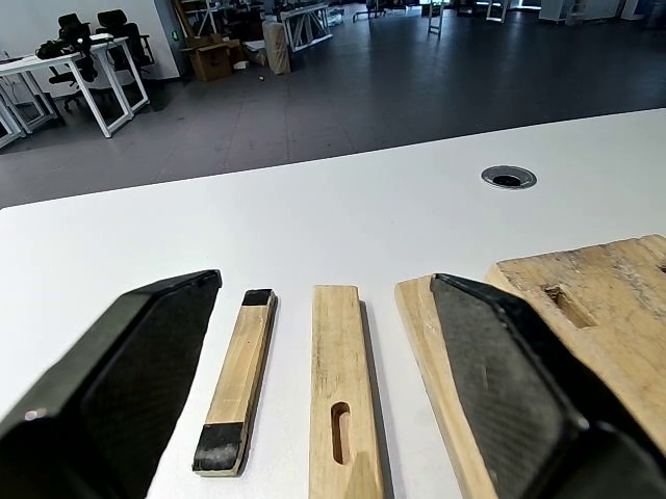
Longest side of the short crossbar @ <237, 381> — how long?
around 13.1 centimeters
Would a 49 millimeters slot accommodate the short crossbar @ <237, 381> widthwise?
Yep
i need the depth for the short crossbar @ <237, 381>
About 20.4 centimeters.
